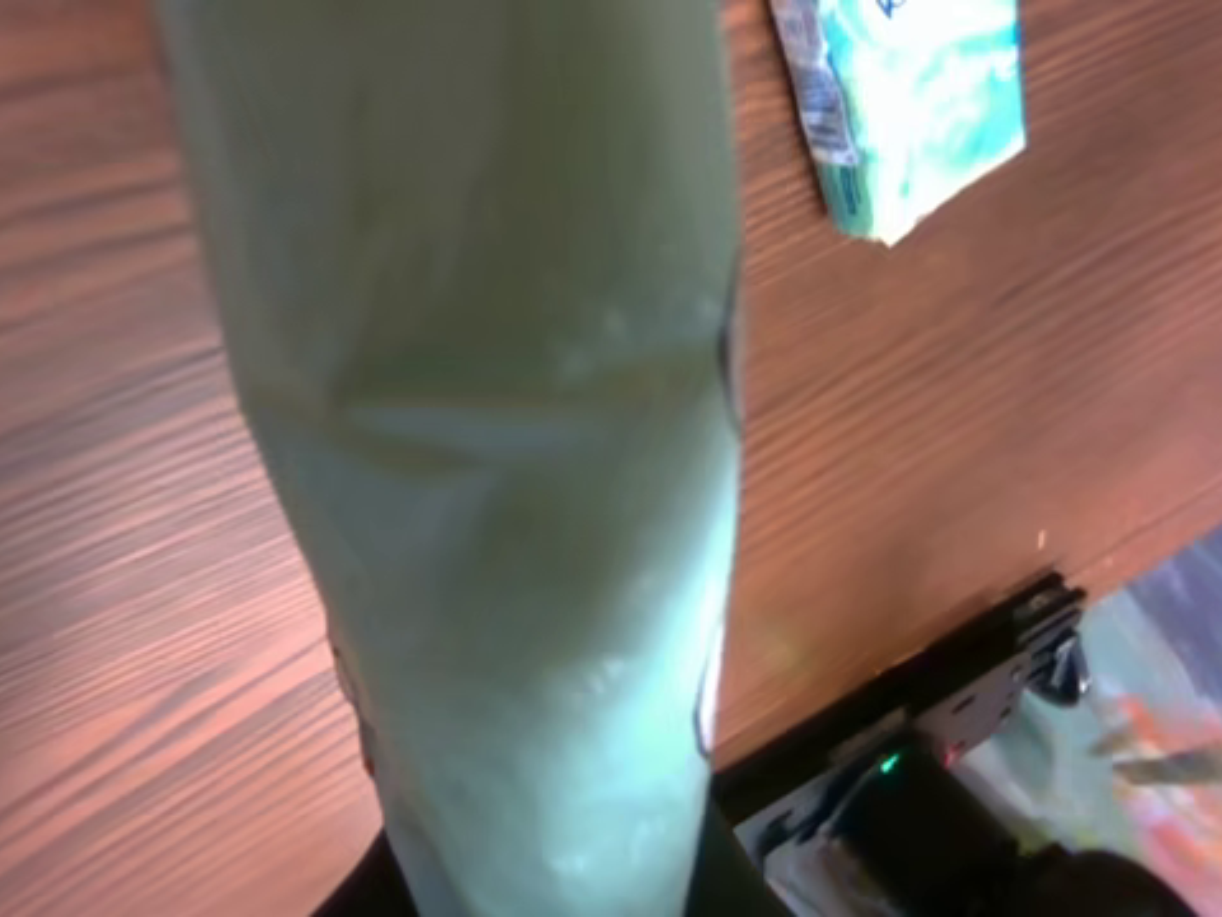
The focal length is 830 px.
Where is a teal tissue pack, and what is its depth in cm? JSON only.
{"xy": [907, 77], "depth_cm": 19.9}
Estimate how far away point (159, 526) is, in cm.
20.6
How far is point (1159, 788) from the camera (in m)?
1.014
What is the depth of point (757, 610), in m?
0.337
